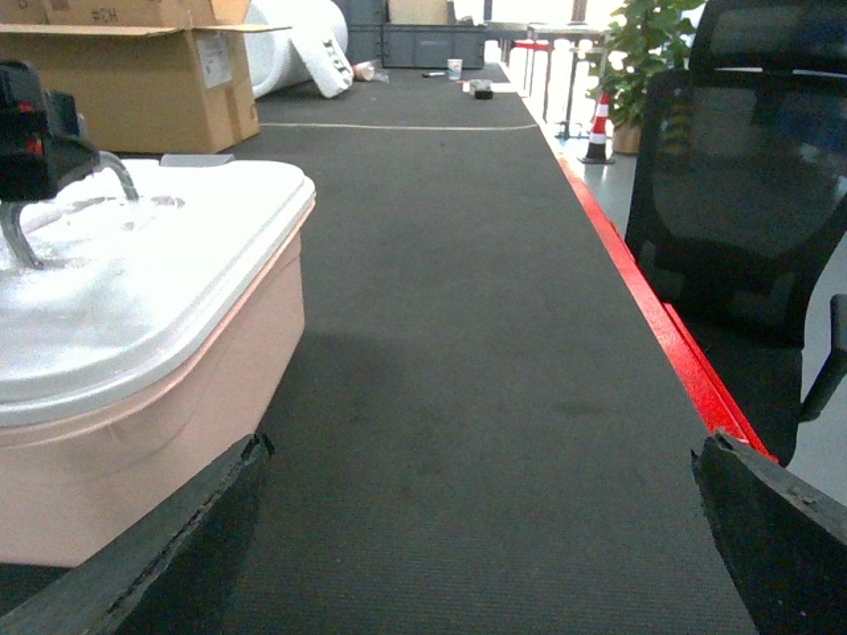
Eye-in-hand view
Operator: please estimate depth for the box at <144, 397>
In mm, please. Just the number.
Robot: 231
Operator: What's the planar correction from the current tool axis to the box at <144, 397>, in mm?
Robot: left: 134, down: 71
